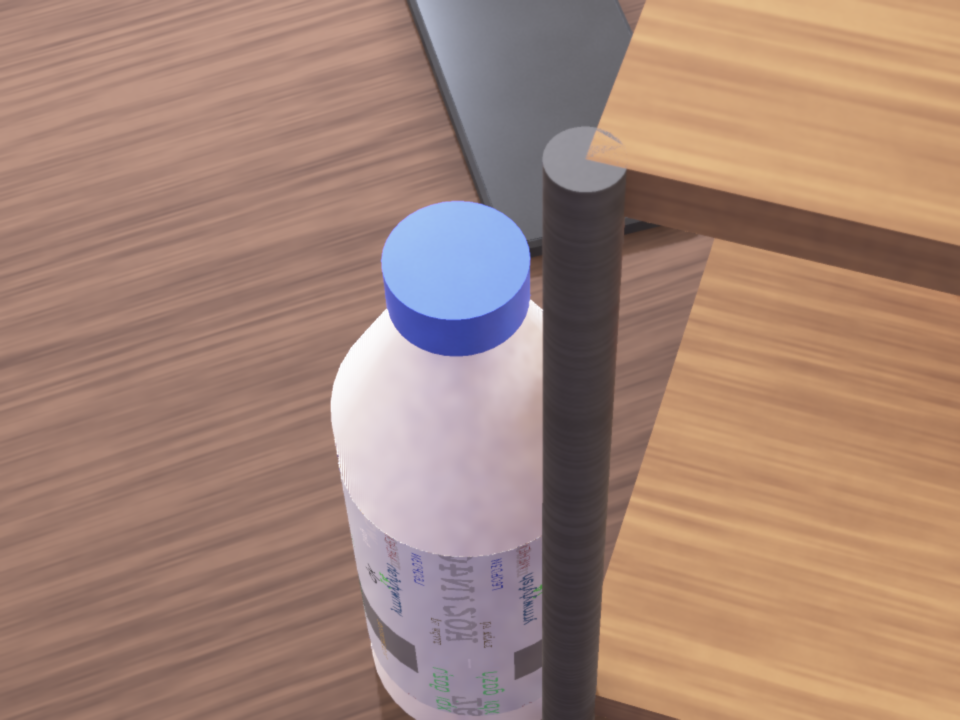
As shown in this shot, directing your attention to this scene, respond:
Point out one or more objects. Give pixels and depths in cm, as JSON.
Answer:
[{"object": "bottle", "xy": [449, 468], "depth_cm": 39.4}]

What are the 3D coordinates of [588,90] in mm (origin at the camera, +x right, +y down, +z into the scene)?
(36, -91, 620)

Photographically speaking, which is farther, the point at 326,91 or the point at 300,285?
the point at 326,91

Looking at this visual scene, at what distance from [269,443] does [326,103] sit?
137 mm

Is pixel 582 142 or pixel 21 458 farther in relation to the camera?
pixel 21 458

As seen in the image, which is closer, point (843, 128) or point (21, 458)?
point (843, 128)

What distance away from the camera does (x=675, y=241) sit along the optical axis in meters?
0.593

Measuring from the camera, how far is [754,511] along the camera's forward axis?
1.169 ft

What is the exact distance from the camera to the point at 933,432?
1.198 ft

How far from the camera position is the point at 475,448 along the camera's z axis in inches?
15.39

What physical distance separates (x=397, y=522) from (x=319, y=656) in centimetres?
11.9

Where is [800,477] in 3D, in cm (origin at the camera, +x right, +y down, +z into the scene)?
(6.3, 2.3, 36.0)

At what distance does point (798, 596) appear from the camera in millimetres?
346

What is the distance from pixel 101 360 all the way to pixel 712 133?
0.387 meters

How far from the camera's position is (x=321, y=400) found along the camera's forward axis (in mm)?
563

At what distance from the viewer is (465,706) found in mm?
483

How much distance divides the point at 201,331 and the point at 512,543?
0.198 meters

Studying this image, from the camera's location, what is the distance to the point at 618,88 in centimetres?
22.0
